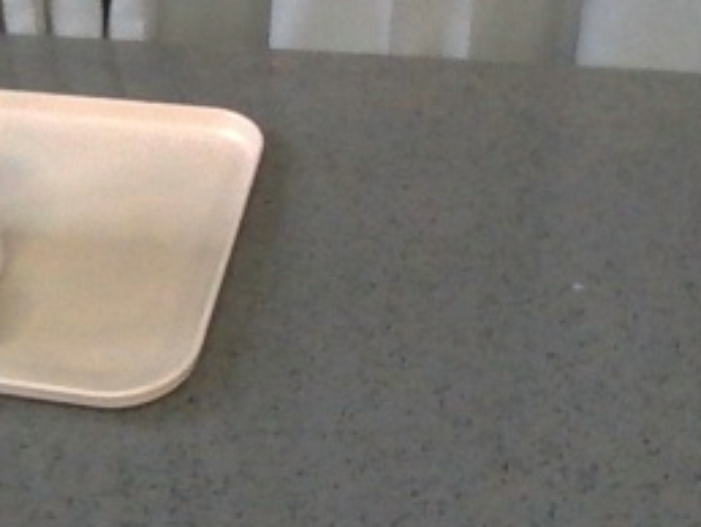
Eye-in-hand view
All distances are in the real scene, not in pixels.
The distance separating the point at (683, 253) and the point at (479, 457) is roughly 17.1cm.
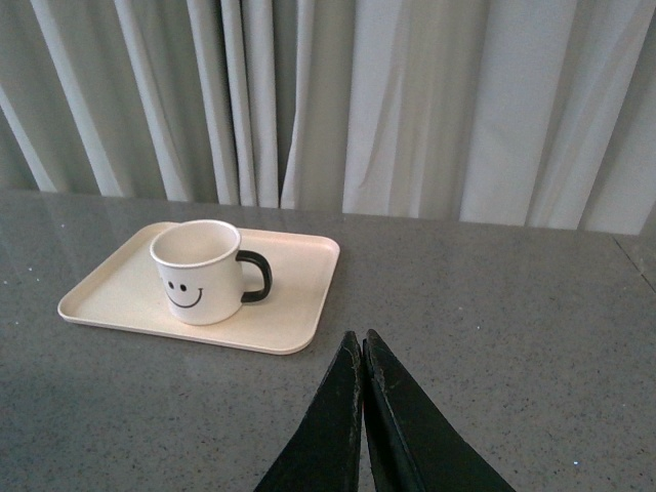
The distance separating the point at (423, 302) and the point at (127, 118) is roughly 57.1cm.
